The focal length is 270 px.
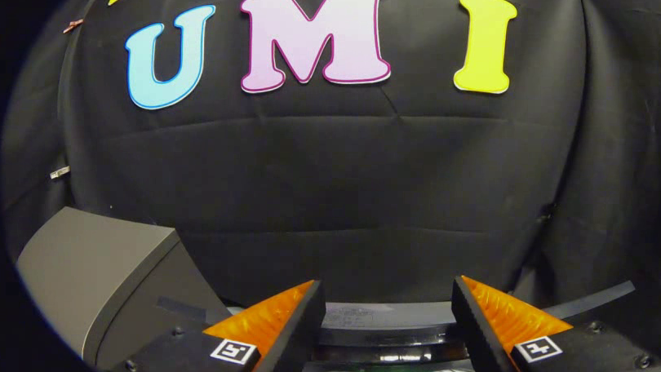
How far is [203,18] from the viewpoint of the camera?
49.5 centimetres

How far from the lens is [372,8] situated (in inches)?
17.94

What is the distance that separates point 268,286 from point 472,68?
937 mm

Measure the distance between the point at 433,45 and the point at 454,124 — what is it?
217mm

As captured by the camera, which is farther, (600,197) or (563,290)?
(563,290)

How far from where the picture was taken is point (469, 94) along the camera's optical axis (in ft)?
1.67

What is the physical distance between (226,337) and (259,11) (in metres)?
0.68

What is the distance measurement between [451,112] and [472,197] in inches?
10.19

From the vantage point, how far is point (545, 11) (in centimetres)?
35.7

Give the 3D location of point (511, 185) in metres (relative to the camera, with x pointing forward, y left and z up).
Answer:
(0.585, -0.468, 0.000)

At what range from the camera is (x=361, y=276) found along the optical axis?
765 mm

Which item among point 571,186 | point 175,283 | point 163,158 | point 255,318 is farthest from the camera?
point 163,158

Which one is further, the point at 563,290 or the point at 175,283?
the point at 563,290

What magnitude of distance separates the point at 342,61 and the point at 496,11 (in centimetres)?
39.9

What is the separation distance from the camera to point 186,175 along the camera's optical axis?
2.265ft

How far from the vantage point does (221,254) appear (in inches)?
31.18

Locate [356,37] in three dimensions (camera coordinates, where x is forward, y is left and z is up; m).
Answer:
(0.493, -0.037, 0.365)

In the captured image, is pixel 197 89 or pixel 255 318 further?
pixel 197 89

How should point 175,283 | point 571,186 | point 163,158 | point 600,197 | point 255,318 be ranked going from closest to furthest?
point 255,318
point 175,283
point 600,197
point 571,186
point 163,158

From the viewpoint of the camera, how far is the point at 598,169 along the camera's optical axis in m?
0.41

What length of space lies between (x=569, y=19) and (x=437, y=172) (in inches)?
25.34

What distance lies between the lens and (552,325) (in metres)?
0.07

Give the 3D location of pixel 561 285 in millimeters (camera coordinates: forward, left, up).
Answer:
(531, -681, -369)
